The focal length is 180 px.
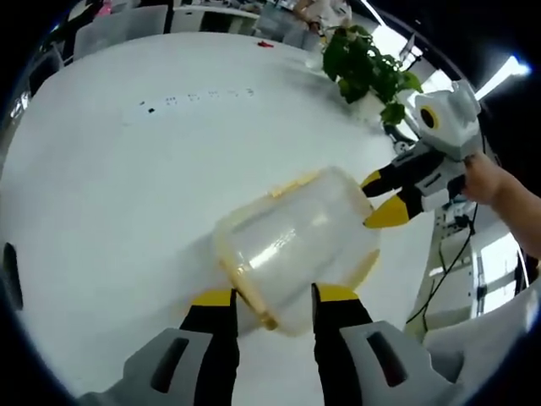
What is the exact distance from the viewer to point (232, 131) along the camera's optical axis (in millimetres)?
257

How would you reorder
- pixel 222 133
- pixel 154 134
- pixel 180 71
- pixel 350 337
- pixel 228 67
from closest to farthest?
pixel 350 337
pixel 154 134
pixel 222 133
pixel 180 71
pixel 228 67

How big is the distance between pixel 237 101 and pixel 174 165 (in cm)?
18.5

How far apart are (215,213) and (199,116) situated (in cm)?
16.7

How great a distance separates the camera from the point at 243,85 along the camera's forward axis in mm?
333

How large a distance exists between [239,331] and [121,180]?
0.217 meters

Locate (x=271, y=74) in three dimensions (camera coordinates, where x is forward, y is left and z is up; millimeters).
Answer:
(418, 9, 372)

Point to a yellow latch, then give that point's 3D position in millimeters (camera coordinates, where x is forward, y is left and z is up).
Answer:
(250, 296), at (112, 17, -64)

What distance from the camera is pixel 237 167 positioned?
23.2 cm

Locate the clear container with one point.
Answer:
[296,241]

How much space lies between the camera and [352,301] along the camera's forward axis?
0.077 m

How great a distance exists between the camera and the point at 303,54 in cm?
74.3

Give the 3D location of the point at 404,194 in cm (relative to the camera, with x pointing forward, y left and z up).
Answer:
(14.7, -13.1, 0.9)

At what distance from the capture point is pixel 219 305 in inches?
3.19

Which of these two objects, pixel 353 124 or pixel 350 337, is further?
pixel 353 124

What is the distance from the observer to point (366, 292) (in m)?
0.233

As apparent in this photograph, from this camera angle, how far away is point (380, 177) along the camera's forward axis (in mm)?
198

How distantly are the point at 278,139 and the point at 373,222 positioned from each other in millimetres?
204

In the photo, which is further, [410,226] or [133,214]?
[410,226]

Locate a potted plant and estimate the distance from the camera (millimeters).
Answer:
(365,63), 332 millimeters
